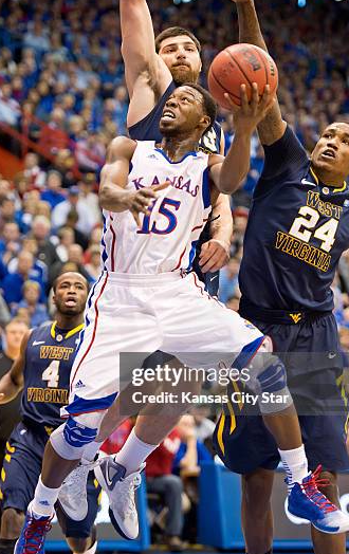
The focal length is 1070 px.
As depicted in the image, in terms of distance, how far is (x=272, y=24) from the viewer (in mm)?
27214

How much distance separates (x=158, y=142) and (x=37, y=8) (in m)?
15.7

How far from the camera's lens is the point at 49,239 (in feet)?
45.8

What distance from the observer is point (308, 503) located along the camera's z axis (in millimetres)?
5720

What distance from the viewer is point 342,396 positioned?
20.6ft

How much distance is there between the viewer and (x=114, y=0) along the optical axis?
2375cm

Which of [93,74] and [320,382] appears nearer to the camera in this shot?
[320,382]

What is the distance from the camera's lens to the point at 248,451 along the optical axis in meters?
6.31

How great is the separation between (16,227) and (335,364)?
7990 millimetres

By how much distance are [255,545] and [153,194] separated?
8.62 feet

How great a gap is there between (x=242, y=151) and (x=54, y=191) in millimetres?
10118

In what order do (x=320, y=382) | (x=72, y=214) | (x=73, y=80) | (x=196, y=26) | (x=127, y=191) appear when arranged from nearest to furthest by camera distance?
1. (x=127, y=191)
2. (x=320, y=382)
3. (x=72, y=214)
4. (x=73, y=80)
5. (x=196, y=26)

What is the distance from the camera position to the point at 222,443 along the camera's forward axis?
6378mm

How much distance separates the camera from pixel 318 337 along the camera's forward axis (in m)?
6.28

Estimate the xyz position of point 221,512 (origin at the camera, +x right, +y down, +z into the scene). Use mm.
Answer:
(504, 2518, 11453)

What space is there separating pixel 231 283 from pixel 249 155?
8.95 m

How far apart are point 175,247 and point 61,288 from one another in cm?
234

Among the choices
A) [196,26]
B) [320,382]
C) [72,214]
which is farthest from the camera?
[196,26]

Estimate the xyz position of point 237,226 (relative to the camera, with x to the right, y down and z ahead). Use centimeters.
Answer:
(96, -76, 1626)

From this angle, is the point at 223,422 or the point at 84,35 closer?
the point at 223,422

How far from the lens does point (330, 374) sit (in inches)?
247

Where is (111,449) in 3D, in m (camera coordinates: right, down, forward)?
(-0.65, 1.79, 11.09)

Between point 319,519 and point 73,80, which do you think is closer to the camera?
point 319,519
